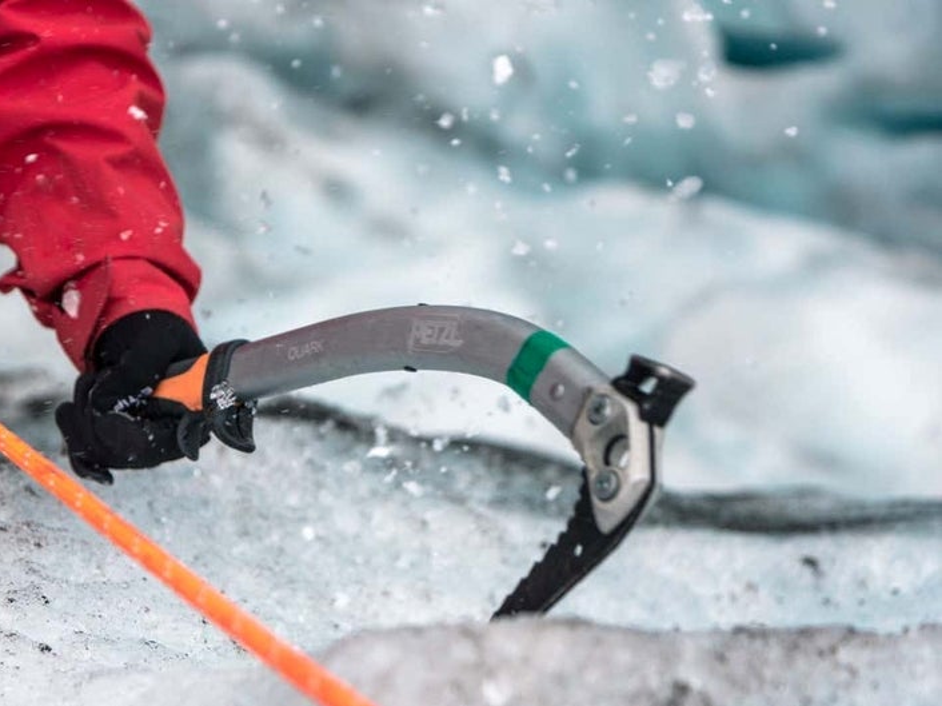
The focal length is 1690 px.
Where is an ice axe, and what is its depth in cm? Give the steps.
Position in the image: (489, 354)
Opposite edges: (176, 366), (657, 458)
Apparent size = √((657 − 176)² + (458 − 366)²) = 490 px
Actual size ≈ 35.8 cm
Depth = focal length × actual size / apparent size = 1690 × 35.8 / 490 = 123.5 cm
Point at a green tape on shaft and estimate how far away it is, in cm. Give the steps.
Position in the image: (531, 361)
Opposite edges: (513, 389), (551, 334)
Apparent size = √((551 − 513)² + (389 − 334)²) = 67 px
Actual size ≈ 4.9 cm
Depth = focal length × actual size / apparent size = 1690 × 4.9 / 67 = 123.6 cm
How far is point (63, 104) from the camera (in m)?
1.59
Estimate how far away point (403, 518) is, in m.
1.79
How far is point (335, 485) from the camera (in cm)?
184.2
